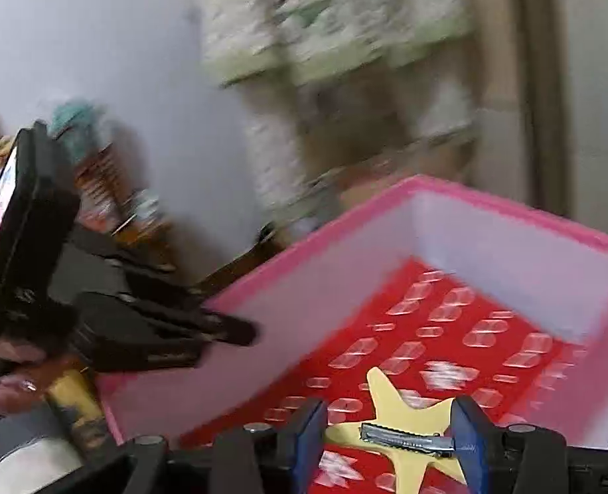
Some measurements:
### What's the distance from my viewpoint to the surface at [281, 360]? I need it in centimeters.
Approximately 37.1 centimeters

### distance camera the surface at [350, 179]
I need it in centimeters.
Approximately 131.0 centimeters

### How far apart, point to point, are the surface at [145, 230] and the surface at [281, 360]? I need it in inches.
Approximately 34.8 inches

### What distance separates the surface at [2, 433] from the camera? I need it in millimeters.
Approximately 773 millimeters

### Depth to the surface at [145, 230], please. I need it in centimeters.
Approximately 116.4 centimeters

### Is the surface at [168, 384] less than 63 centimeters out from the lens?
Yes

